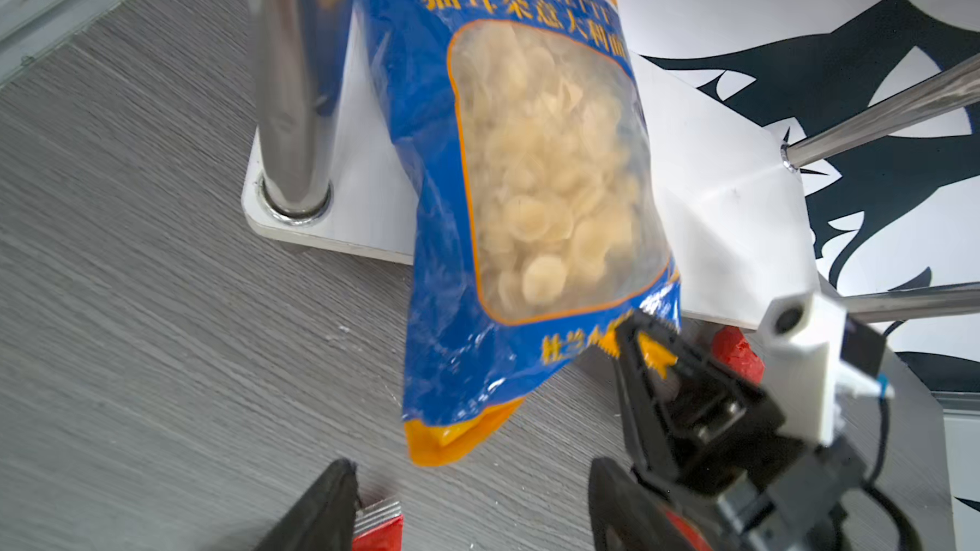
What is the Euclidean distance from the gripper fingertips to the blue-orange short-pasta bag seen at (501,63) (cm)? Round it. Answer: about 16 cm
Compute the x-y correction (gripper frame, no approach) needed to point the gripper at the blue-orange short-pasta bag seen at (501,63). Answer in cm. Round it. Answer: 2 cm right, 9 cm up
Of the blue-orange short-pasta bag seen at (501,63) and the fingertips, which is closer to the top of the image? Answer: the blue-orange short-pasta bag seen at (501,63)
